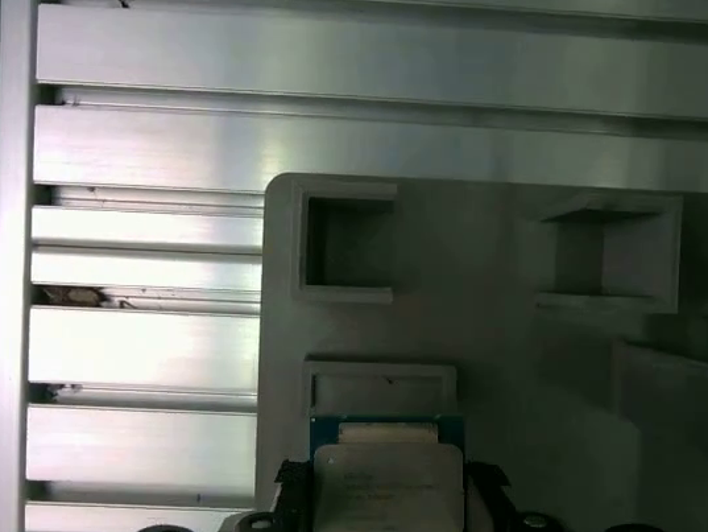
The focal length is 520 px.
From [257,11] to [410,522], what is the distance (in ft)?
0.629

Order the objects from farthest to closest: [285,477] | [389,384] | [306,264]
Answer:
[389,384], [306,264], [285,477]

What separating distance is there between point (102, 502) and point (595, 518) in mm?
201

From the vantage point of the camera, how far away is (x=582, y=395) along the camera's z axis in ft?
0.675

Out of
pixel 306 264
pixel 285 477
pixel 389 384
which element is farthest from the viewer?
pixel 389 384

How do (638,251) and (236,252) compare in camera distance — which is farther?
(236,252)

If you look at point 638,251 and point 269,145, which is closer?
point 638,251

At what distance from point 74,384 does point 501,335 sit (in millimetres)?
173

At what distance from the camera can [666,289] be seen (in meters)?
0.167

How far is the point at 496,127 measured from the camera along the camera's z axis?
8.34 inches

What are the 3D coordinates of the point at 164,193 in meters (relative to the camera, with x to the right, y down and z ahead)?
(-0.076, -0.029, 0.209)

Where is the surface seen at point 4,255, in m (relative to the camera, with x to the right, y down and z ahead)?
(-0.139, -0.004, 0.206)

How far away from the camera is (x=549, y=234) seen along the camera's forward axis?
0.670 feet

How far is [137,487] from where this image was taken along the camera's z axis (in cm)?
20.9

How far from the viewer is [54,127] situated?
0.206 m

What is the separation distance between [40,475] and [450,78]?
23.0 cm

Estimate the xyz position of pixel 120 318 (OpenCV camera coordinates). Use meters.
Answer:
(-0.093, 0.021, 0.207)

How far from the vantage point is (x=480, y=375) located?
204 mm

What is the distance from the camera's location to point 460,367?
204 mm

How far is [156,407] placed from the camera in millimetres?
209

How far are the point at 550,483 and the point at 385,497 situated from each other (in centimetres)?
9.9

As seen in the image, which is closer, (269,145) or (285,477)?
(285,477)

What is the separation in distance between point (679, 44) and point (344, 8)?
13.7 centimetres
